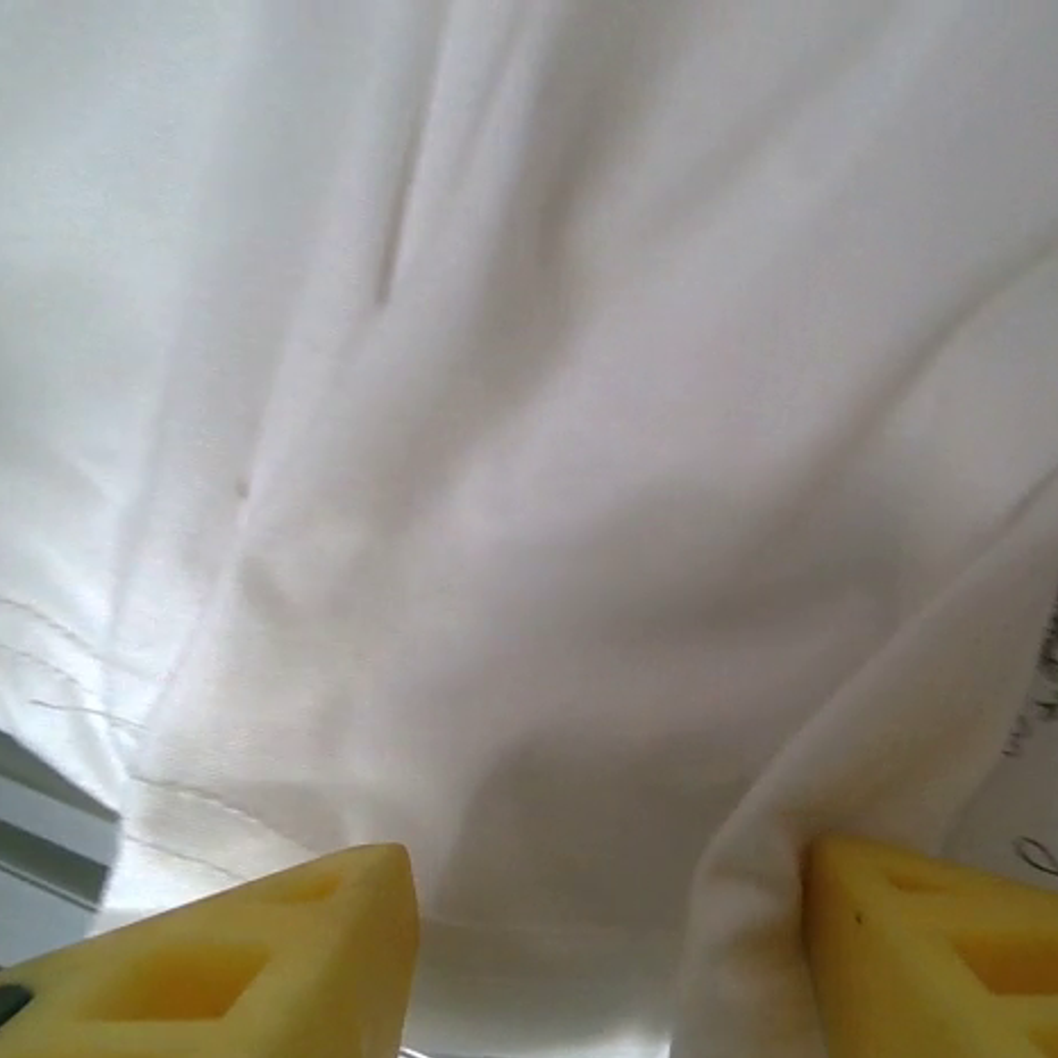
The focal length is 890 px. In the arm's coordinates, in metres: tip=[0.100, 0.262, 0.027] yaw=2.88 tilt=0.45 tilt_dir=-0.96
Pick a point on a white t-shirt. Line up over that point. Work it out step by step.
White t-shirt: at (616, 455)
Going straight down, the gripper lands at: (628, 854)
Gap right in the image ≈ 0.000 m
Gap up in the image ≈ 0.044 m
Image right, in the arm's axes = (cos(yaw), sin(yaw)) = (cos(2.88), sin(2.88)) = (-0.966, 0.259)
Image up, in the arm's axes = (-sin(yaw), cos(yaw)) = (-0.259, -0.966)
Move = gap right × image right + gap up × image up = 0.000 × (-0.966, 0.259) + 0.044 × (-0.259, -0.966) = (-0.011, -0.043) m
New position = tip + move = (0.100, 0.262) + (-0.011, -0.043) = (0.089, 0.219) m
Distance to move = √((-0.011)² + (-0.043)²) = 0.044 m
Lined up before the move (within 0.02 m)? 0.044 ≥ 0.02, so no
